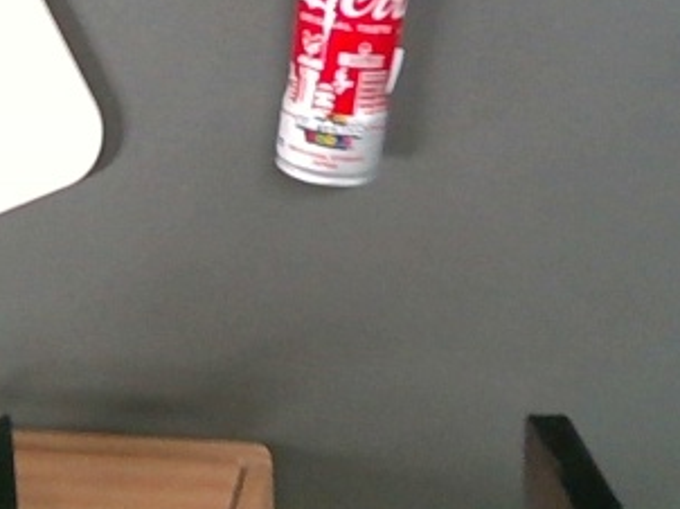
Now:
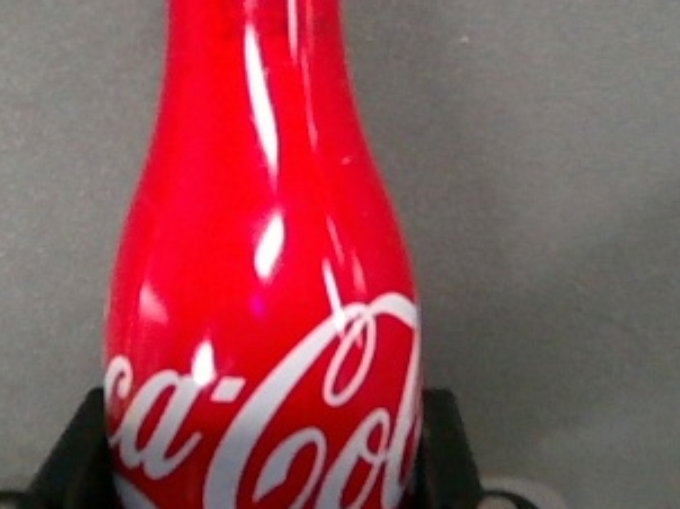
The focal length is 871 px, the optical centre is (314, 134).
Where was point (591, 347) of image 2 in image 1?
[471, 2]
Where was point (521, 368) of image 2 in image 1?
[443, 5]
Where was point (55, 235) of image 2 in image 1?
out of view
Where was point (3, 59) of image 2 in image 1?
out of view
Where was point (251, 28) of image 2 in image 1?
out of view
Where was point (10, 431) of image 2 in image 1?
[241, 1]
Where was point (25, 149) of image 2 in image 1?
out of view
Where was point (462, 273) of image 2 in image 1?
out of view
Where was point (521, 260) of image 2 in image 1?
out of view
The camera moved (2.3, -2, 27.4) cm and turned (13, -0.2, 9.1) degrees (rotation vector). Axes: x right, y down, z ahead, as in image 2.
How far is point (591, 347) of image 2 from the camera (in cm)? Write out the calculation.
Match in image 1: (471, 2)
Lens distortion: small
Corrected for the turn = (471, 2) rotated by (-13, 0.2, -9.1) degrees = (465, 177)
Parallax in y = 177 - 347 = -170 px
Pixels from centre = 177 - 134 = 43 px
Depth = (focal length · move down - pixels from centre · move ahead) / parallax = (871 · (-2) - 43 · 27.4) / (-170) = (-1742 - 1178.2) / (-170) = -2920.2 / (-170) = 17.2 cm
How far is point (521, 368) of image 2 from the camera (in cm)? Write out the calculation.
Match in image 1: (443, 5)
Lens distortion: small
Corrected for the turn = (443, 5) rotated by (-13, 0.2, -9.1) degrees = (439, 184)
Parallax in y = 184 - 368 = -184 px
Pixels from centre = 184 - 134 = 50 px
Depth = (focal length · move down - pixels from centre · move ahead) / parallax = (871 · (-2) - 50 · 27.4) / (-184) = (-1742 - 1370) / (-184) = -3112 / (-184) = 16.9 cm
